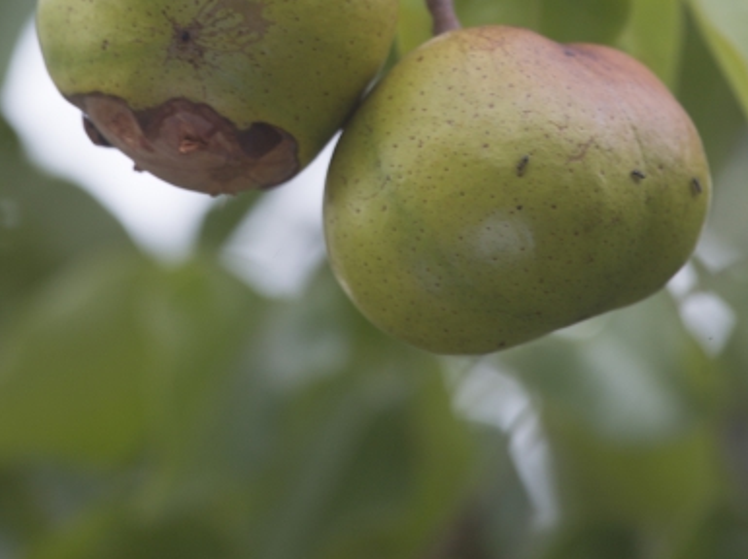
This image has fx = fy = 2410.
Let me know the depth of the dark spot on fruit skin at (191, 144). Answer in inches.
Approximately 16.3 in.
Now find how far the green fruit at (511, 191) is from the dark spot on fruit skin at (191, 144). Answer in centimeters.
Approximately 5.6 cm.
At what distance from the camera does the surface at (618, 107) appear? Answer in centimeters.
Approximately 41.7 cm.
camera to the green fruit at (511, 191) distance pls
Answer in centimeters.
Approximately 40.2 cm.
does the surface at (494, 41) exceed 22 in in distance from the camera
Nope.
